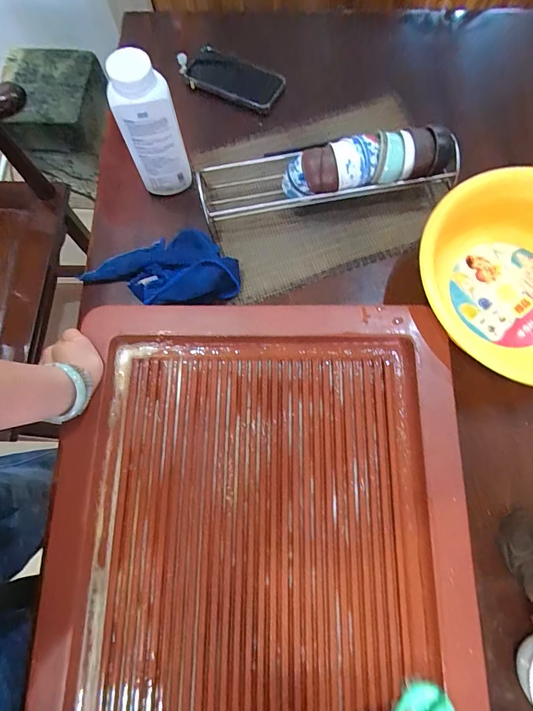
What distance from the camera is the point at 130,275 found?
0.56 m

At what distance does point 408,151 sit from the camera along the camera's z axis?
1.773 ft

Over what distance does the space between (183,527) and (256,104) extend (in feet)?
2.08

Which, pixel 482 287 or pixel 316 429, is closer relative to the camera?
pixel 316 429

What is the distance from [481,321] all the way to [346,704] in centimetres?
48.4

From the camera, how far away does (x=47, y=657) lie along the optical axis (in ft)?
1.34

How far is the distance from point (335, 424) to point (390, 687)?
27.1cm

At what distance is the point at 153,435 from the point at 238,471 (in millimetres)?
115

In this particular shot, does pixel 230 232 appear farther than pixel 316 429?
Yes

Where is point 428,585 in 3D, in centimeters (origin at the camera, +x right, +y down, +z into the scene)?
(17.4, 24.6, 42.2)

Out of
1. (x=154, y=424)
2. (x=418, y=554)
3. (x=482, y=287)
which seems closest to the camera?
(x=418, y=554)

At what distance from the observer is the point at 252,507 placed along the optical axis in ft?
1.50

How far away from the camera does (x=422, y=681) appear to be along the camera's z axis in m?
0.40

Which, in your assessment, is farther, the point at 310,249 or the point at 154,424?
the point at 310,249

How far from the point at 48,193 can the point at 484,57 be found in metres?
1.02

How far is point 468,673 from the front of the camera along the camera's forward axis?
0.39m

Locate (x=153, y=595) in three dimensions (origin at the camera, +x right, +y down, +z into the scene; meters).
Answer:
(-0.124, 0.263, 0.431)

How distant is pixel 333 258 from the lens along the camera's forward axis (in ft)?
1.90

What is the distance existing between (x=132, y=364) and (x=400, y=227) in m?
0.43

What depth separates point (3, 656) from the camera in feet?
1.44

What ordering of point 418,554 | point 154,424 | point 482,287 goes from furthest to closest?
point 482,287 > point 154,424 > point 418,554

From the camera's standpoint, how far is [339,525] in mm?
448

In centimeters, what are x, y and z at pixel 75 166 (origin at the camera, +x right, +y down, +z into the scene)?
(-59.6, -59.0, 122.6)
